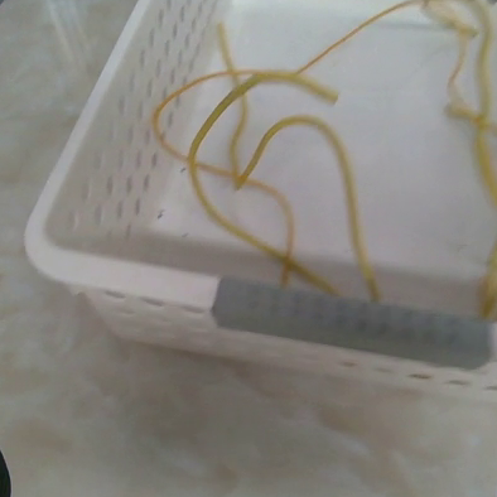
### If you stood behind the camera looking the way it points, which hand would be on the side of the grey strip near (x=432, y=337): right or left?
Right

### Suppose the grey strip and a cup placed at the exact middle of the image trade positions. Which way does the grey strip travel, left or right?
Left

